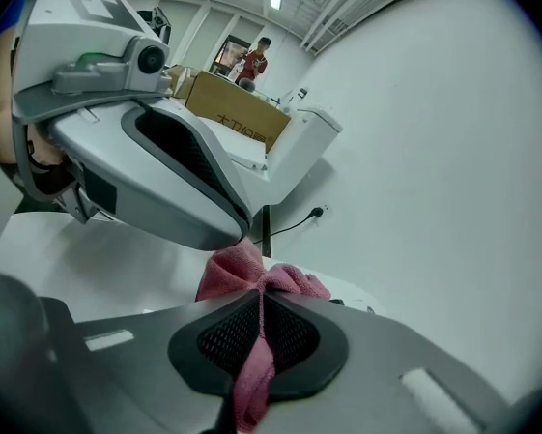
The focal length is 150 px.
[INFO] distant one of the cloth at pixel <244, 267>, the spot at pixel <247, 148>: The spot at pixel <247, 148>.
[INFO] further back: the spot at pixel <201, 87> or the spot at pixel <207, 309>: The spot at pixel <201, 87>.
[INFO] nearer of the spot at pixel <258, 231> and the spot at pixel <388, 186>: The spot at pixel <388, 186>.
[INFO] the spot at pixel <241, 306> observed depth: 3.1 in.
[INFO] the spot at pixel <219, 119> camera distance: 30.8 in.
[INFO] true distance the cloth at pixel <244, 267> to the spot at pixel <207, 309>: 2.1 in.
